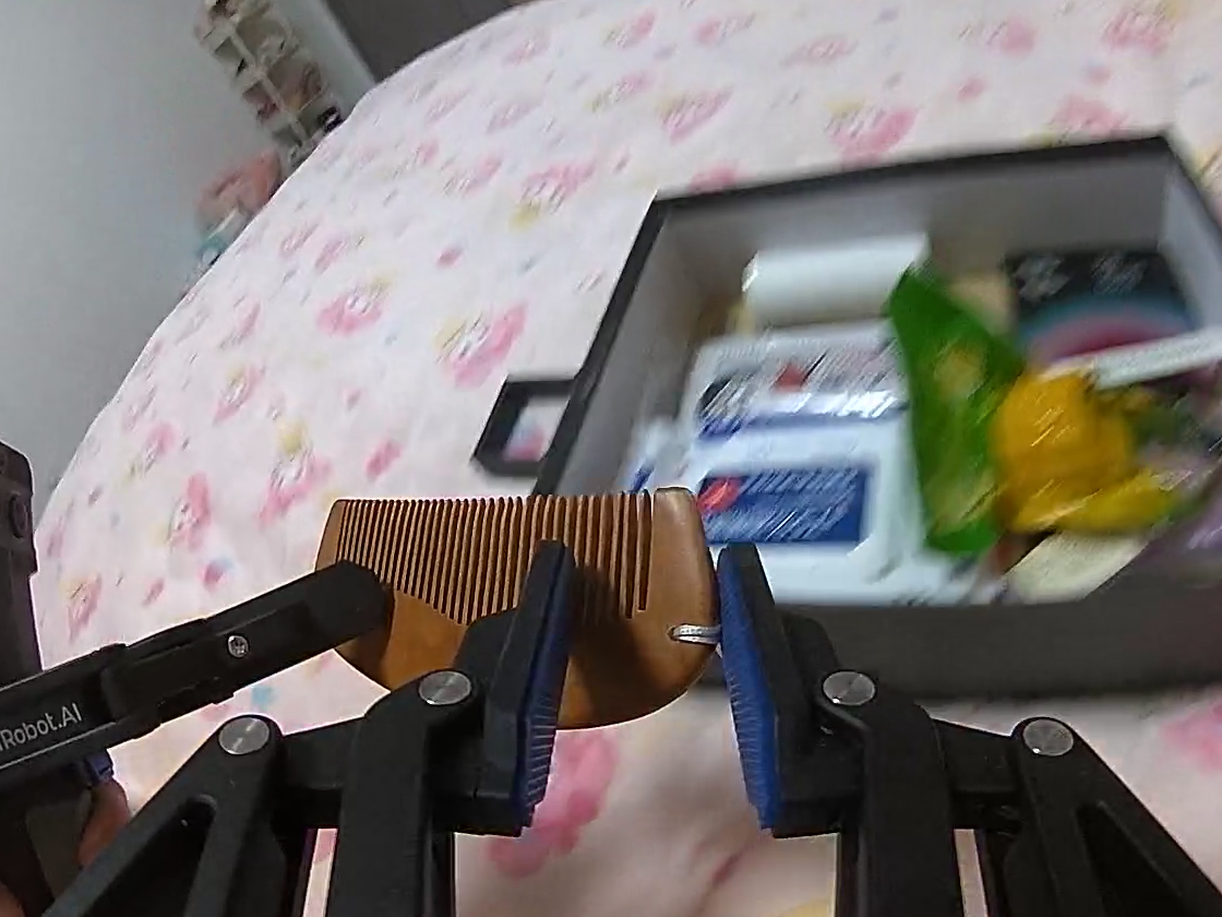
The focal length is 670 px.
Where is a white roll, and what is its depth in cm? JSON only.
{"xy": [837, 282], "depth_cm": 34.6}
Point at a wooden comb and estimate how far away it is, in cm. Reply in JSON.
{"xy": [455, 562], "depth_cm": 14.0}
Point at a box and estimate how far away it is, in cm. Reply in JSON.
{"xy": [989, 207], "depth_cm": 31.4}
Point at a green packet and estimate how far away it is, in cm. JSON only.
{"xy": [958, 365], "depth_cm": 24.1}
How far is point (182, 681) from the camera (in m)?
0.110
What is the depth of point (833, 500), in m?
0.248
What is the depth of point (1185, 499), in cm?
17.5
